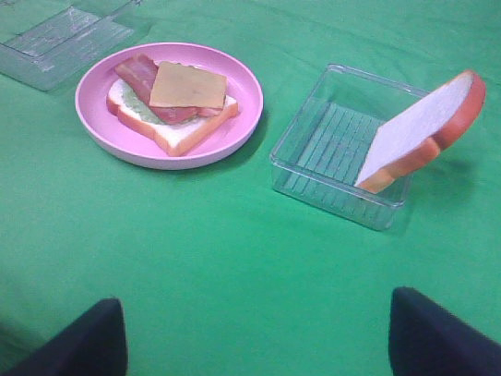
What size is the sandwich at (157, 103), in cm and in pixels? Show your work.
True size ≈ 13.2 cm
Edges: (109, 90), (223, 122)
Apparent size = √((223 - 109)² + (122 - 90)²) = 118 px
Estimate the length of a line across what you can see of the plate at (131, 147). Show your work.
True size ≈ 20.0 cm
Edges: (76, 106), (262, 106)
Apparent size = 262 - 76 = 186 px
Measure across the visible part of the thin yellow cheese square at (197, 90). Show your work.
True size ≈ 7.9 cm
Edges: (154, 83), (224, 95)
Apparent size = √((224 - 154)² + (95 - 83)²) = 71 px
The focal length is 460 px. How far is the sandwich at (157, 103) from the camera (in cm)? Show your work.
Depth = focal length × true size / apparent size = 460 × 13.2 / 118 = 51.5 cm
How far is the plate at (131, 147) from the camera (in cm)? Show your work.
Depth = focal length × true size / apparent size = 460 × 20.0 / 186 = 49.5 cm
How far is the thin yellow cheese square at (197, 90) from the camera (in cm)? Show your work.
Depth = focal length × true size / apparent size = 460 × 7.9 / 71 = 51.2 cm
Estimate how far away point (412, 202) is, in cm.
48.2
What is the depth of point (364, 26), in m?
0.720
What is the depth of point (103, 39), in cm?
62.5
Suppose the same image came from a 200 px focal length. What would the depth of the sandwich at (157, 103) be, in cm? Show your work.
Depth = focal length × true size / apparent size = 200 × 13.2 / 118 = 22.4 cm
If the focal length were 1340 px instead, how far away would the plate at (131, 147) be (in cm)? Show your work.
Depth = focal length × true size / apparent size = 1340 × 20.0 / 186 = 144.1 cm
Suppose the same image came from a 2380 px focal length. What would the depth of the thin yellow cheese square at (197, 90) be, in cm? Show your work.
Depth = focal length × true size / apparent size = 2380 × 7.9 / 71 = 264.8 cm
